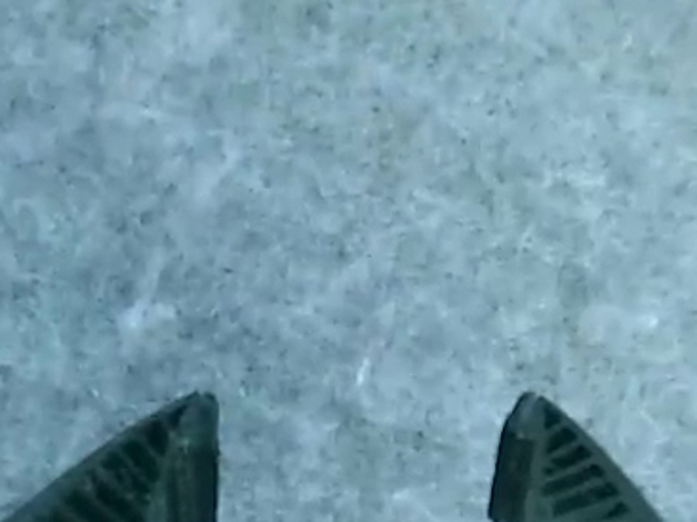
**What's the z-distance of point (98, 46) from the camera?**
roughly 14.3 centimetres

**Report the depth value at point (680, 199).**
roughly 14.9 centimetres

**Tell me how far it is between point (280, 458) and point (181, 357).**
roughly 2.3 centimetres

**what is distance of point (35, 37) to the camera**
roughly 14.3 centimetres

**the depth at point (351, 269)?**
roughly 14.2 centimetres

**What depth would a depth sensor at the camera report for point (181, 357)?**
roughly 13.9 centimetres

**Depth reading at point (90, 79)?**
roughly 14.3 centimetres

**Give the depth of point (280, 458) relative to the camera.**
roughly 13.8 centimetres

